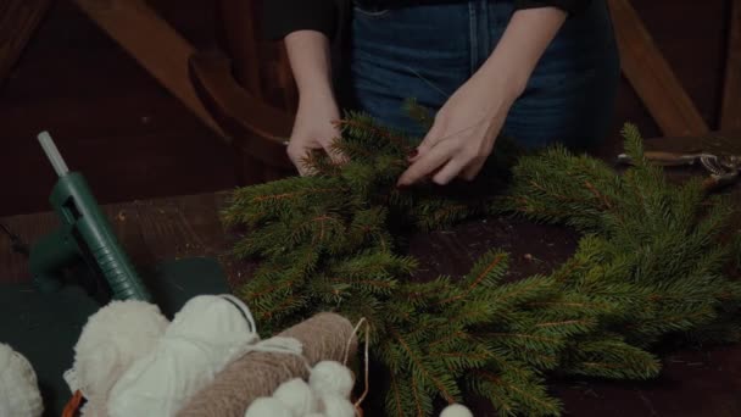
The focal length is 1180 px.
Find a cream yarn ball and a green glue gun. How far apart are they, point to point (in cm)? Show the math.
Cream yarn ball: pixel (115, 344), depth ≈ 101.6 cm
Green glue gun: pixel (81, 237), depth ≈ 120.3 cm
Offset across the image ≈ 11.6 cm
Depth offset = 120.3 − 101.6 = 18.7 cm
Distance = √(offset across the image² + depth offset²) = √(11.6² + 18.7²) = 22.0 cm
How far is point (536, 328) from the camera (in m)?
1.065
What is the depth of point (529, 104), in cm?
146.5
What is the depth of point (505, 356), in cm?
106.8
